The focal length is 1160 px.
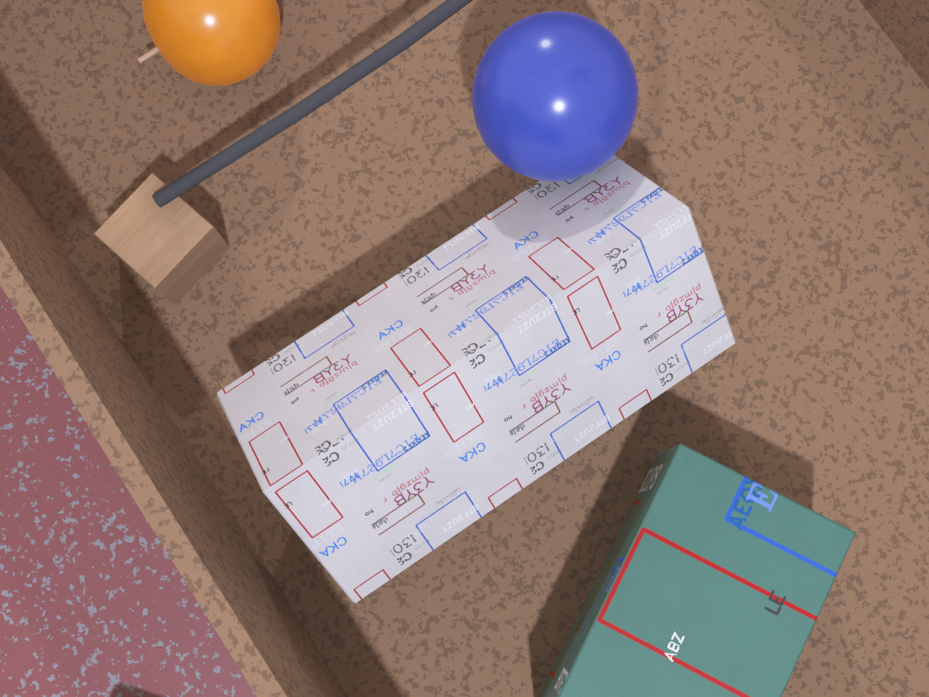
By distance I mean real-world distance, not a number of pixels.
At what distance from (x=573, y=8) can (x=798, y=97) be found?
0.116 metres

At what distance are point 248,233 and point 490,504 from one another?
6.96 inches

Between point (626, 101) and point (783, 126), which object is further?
point (783, 126)

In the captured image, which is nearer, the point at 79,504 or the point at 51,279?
the point at 51,279

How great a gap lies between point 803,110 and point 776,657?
0.259 meters

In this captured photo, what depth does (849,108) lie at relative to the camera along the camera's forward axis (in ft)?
1.819

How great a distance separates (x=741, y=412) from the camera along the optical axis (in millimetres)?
530

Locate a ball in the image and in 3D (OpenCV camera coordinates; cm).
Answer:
[555, 96], at (3.4, -9.4, 43.5)

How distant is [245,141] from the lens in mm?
498

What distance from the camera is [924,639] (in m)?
0.513

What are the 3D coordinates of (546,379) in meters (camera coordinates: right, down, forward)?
(0.032, 0.012, 0.453)

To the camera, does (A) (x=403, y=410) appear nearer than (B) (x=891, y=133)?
Yes

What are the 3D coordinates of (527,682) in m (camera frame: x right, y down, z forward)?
(0.028, 0.147, 0.510)

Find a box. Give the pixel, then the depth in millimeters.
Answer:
[478, 370], 437 millimeters

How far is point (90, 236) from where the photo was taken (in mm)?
545

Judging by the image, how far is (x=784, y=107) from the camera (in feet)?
1.820

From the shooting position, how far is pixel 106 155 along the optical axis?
551 millimetres

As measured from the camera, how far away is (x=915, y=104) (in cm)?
55.5

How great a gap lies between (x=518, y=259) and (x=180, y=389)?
17.7 centimetres
